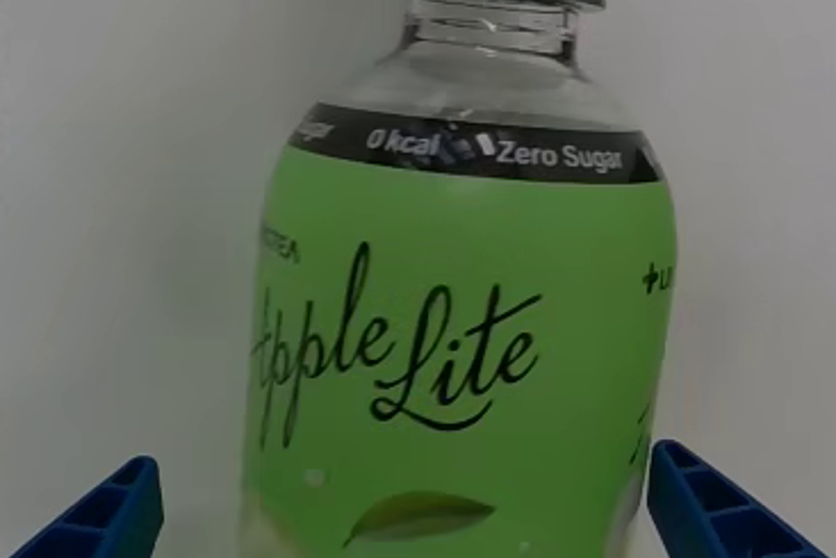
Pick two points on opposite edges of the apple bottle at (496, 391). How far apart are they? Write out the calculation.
Actual size ≈ 5.9 cm
Edge pixels: (248, 373), (655, 403)
Size in the image = √((655 − 248)² + (403 − 373)²) = 408 px
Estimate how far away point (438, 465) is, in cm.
11.3
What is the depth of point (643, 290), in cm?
11.7
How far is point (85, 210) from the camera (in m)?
0.15
